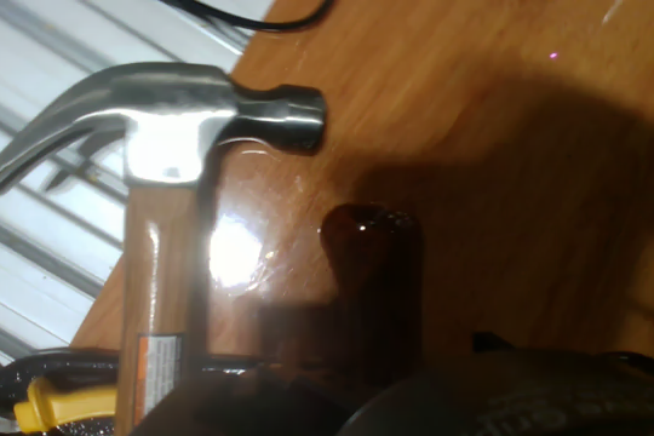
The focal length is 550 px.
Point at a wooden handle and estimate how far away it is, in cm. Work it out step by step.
Pixel: (164, 224)
Edge pixels: (123, 310), (186, 313)
Apparent size = sqrt((186 - 123)^2 + (313 - 310)^2) = 63 px
True size: about 2.5 cm
Depth = focal length * true size / apparent size = 550 * 2.5 / 63 = 21.8 cm
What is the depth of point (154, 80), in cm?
21.3
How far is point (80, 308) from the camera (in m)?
0.265
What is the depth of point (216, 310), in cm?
26.3
